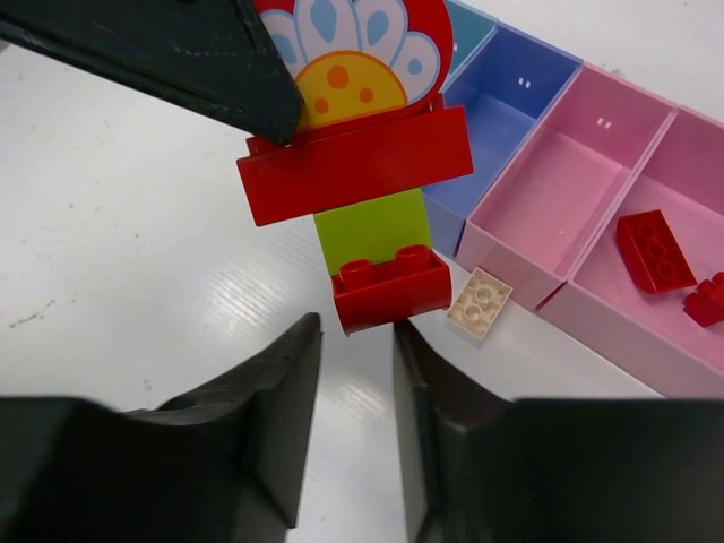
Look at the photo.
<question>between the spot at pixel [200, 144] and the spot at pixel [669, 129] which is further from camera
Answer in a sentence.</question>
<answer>Between the spot at pixel [200, 144] and the spot at pixel [669, 129], the one lying at greater depth is the spot at pixel [200, 144].</answer>
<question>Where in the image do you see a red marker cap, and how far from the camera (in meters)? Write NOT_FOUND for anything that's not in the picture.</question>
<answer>NOT_FOUND</answer>
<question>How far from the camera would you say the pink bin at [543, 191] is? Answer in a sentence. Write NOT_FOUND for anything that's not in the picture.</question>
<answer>The pink bin at [543, 191] sits 0.38 m from the camera.</answer>
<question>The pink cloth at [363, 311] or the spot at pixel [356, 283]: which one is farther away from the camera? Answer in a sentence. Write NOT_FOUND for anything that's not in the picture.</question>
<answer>NOT_FOUND</answer>
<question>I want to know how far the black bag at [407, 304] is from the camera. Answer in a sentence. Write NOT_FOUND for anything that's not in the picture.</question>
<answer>NOT_FOUND</answer>
